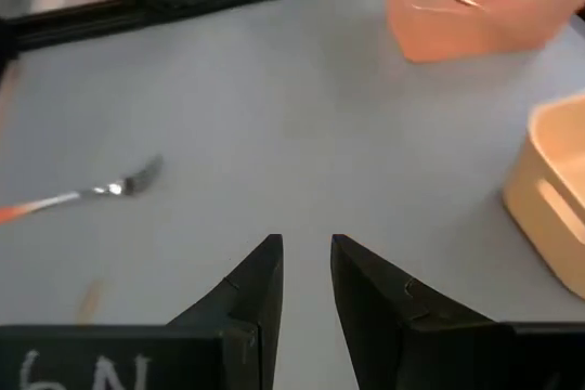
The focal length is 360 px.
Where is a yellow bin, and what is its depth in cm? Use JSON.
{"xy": [580, 244], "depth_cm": 22.1}
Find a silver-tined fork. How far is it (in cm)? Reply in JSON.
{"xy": [129, 185], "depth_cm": 34.8}
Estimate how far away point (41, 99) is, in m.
0.439
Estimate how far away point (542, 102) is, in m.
0.355
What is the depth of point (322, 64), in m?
0.418
